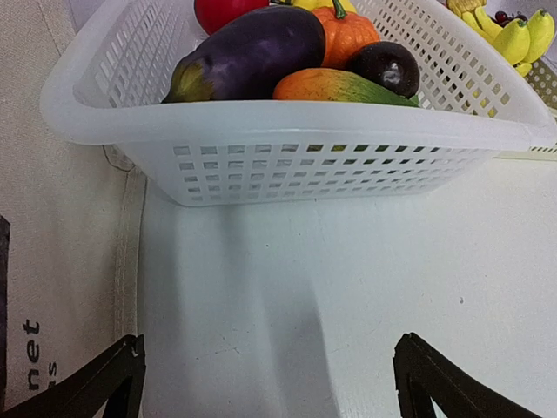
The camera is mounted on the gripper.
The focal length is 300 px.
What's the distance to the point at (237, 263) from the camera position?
16.7 cm
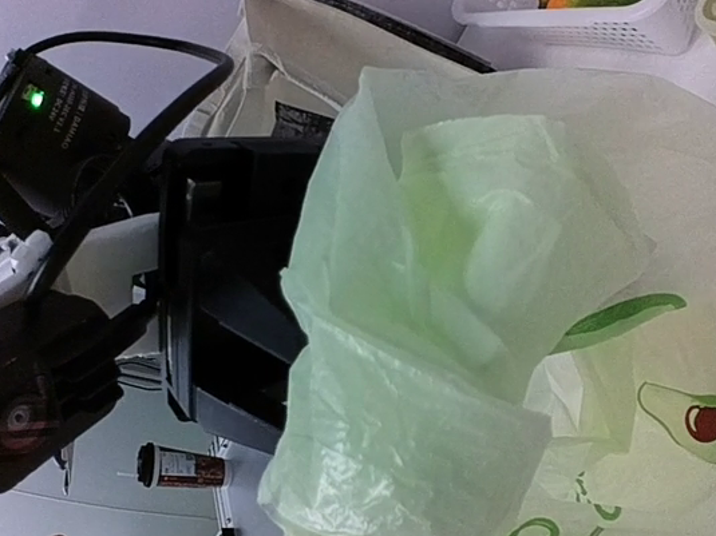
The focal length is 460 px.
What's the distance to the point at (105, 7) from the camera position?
44.7 cm
